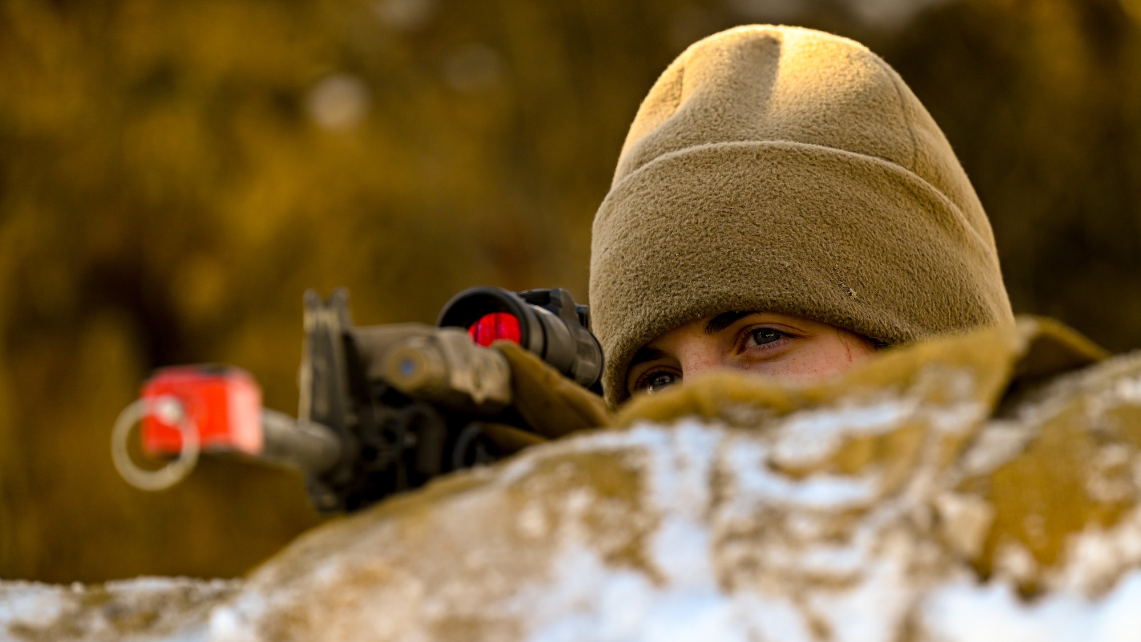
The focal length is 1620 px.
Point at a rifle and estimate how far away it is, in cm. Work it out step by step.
Pixel: (368, 396)
Edge pixels: (112, 455), (598, 348)
Size in the image = √((598 - 112)² + (455 - 348)²) = 498 px
Physical size ≈ 28.1 cm
Depth = focal length × physical size / size in the image = 1620 × 28.1 / 498 = 91.4 cm
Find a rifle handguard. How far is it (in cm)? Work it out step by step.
Pixel: (449, 371)
Edge pixels: (383, 354), (510, 387)
Size in the image = √((510 - 383)² + (387 - 354)²) = 131 px
Physical size ≈ 7.4 cm
Depth = focal length × physical size / size in the image = 1620 × 7.4 / 131 = 91.5 cm
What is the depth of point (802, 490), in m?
0.81
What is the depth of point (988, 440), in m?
0.82
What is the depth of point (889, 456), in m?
0.81
